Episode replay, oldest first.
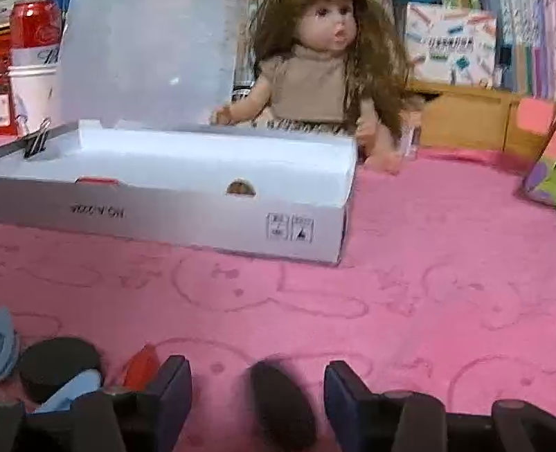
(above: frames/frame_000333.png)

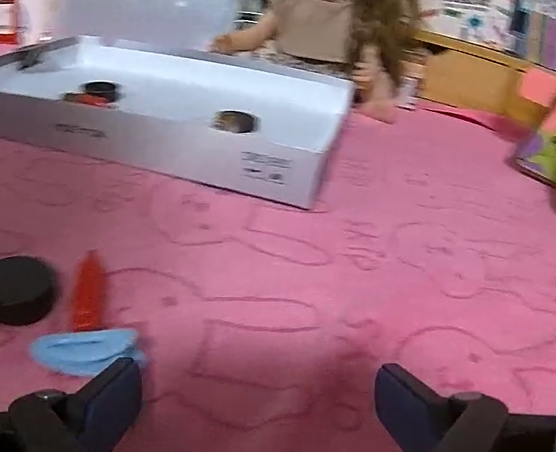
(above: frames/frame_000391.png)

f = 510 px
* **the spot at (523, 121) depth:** 59.0 cm
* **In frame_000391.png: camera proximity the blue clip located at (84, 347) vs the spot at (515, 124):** the blue clip located at (84, 347)
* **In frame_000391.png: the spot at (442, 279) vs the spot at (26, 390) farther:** the spot at (442, 279)
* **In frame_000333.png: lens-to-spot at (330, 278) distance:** 28.7 cm
